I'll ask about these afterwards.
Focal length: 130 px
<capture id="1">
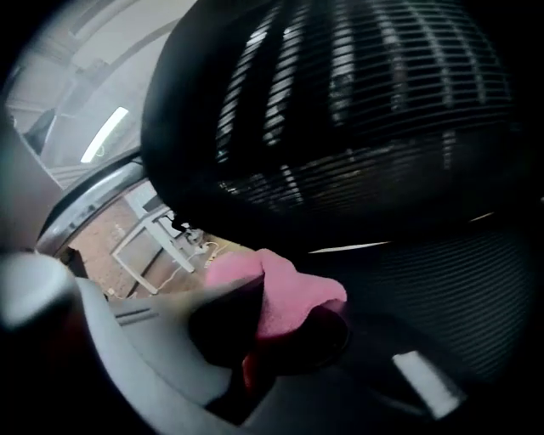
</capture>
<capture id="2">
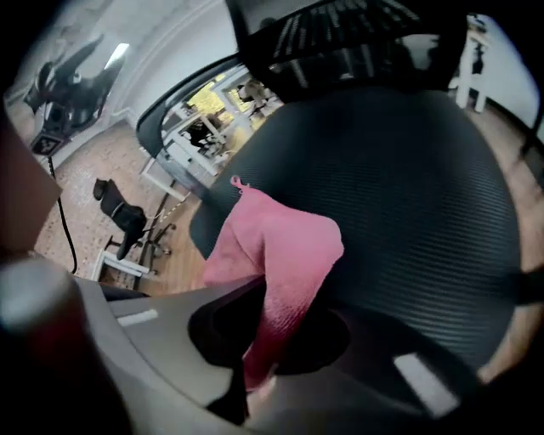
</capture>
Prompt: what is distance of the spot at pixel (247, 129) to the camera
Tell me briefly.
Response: Looks like 111.8 cm.

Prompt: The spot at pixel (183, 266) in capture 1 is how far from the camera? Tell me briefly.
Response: Around 108.2 cm.

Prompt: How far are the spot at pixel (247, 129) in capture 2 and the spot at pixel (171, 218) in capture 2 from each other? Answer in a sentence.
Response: That's roughly 167.6 cm.

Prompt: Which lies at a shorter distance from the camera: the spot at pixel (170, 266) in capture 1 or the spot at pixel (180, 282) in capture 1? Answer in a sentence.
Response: That's the spot at pixel (180, 282) in capture 1.

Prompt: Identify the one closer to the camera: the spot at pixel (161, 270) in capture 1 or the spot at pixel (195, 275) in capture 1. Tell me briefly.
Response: Closer: the spot at pixel (195, 275) in capture 1

